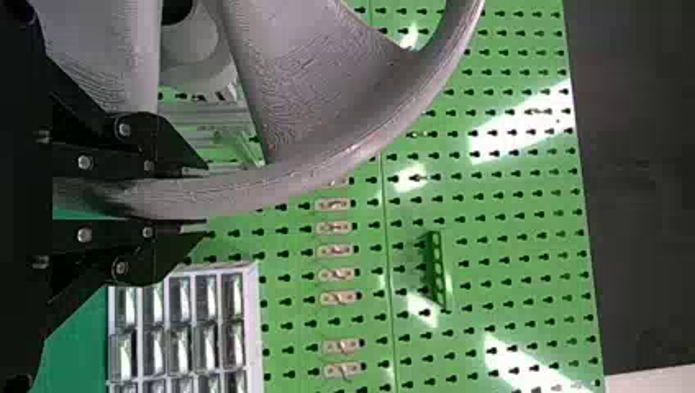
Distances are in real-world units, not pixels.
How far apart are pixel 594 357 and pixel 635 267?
29.7cm

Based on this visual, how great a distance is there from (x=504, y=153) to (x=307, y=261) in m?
0.521

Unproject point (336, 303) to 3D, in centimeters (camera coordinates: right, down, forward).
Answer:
(-2.7, 22.2, 75.4)

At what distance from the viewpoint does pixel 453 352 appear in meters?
0.777

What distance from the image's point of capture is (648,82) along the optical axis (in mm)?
980

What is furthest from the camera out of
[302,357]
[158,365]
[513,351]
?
[513,351]

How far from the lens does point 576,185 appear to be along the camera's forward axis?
33.45 inches

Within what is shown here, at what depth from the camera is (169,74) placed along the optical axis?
9.98 inches

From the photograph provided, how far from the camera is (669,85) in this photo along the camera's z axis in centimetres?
98.8

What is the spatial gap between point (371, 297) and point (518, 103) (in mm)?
578

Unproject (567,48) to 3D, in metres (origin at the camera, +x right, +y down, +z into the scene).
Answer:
(0.596, -0.415, 0.957)

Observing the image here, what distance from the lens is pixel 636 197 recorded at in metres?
0.954

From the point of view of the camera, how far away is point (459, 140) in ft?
2.696

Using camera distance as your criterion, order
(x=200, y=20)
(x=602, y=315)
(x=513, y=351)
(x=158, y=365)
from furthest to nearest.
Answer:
(x=602, y=315), (x=513, y=351), (x=158, y=365), (x=200, y=20)

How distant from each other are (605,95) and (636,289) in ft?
1.742

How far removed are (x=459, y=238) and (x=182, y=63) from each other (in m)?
0.690

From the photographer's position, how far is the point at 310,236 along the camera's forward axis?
75.9cm

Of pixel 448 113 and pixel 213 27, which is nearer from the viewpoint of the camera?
pixel 213 27

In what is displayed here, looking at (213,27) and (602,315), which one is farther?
(602,315)

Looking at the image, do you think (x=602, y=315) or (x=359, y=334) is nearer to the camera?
(x=359, y=334)

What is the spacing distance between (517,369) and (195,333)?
0.693m

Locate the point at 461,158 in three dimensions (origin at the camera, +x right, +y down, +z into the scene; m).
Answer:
(0.258, -0.097, 0.818)

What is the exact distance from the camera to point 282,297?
74.1 cm
